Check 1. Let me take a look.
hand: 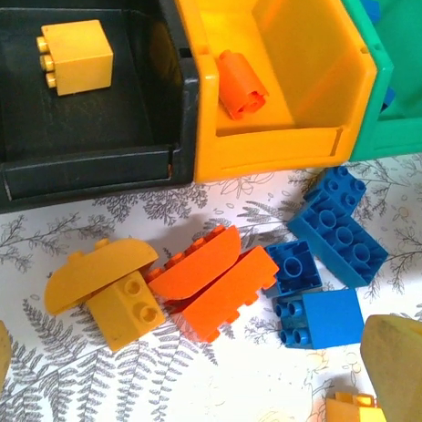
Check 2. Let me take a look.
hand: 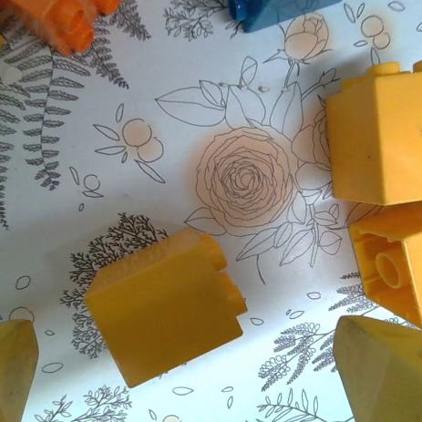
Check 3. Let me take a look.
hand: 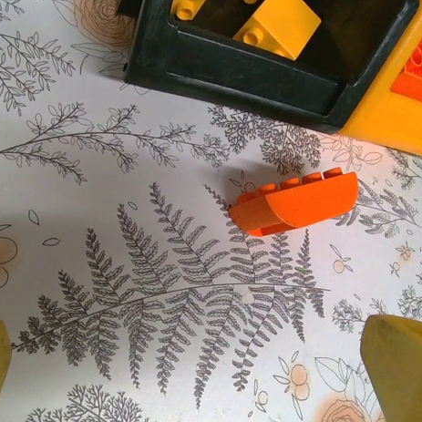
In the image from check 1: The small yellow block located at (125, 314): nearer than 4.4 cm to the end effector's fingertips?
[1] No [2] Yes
1
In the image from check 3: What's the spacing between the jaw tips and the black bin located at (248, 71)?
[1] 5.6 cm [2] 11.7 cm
2
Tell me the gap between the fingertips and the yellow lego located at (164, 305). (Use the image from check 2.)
0.9 cm.
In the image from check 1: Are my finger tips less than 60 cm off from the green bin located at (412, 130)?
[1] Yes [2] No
1
